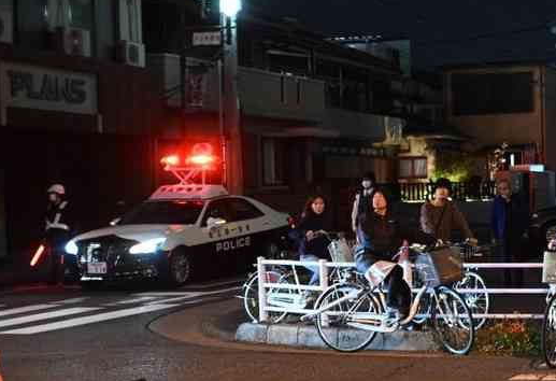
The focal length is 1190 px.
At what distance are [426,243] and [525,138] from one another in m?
45.9

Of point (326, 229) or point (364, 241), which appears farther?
point (326, 229)

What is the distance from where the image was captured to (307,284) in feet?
47.6

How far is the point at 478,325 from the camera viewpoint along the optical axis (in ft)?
40.9

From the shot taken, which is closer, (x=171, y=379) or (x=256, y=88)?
(x=171, y=379)

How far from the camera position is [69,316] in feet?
55.6

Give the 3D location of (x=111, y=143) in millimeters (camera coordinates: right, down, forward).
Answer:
(-4451, -1249, 31934)

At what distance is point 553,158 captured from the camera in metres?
58.4

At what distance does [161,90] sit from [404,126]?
70.9 feet

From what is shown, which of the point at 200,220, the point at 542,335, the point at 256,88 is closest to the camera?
the point at 542,335

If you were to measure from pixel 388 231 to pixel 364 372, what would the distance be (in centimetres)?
180

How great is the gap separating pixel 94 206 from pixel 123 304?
42.4 ft

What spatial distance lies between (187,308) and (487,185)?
30.6 metres

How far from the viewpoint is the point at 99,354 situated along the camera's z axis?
42.9 ft

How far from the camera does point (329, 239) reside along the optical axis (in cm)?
1515

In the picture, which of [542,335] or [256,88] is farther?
[256,88]

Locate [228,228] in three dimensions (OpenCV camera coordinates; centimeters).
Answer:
(-93, 72, 2255)

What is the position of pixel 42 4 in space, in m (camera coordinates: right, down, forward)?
(-5.58, -4.40, 28.38)

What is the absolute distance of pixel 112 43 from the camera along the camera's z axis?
30.9m

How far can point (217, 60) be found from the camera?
32.5 m

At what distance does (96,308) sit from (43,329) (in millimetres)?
2460

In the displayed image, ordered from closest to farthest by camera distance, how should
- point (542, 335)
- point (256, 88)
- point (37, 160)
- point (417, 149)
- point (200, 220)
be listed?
point (542, 335), point (200, 220), point (37, 160), point (256, 88), point (417, 149)

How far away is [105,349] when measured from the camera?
44.4 ft
